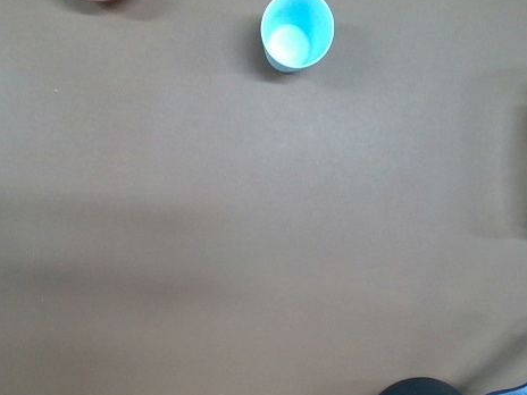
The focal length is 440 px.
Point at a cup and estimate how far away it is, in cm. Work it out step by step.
Location: (297, 24)
Opposite edges: (261, 30), (333, 30)
Size in pixels = 333 - 261 = 72 px
Actual size ~ 8.3 cm
Depth = focal length * actual size / size in pixels = 440 * 8.3 / 72 = 50.7 cm
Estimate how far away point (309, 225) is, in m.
0.584
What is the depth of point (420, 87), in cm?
54.6
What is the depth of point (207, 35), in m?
0.532
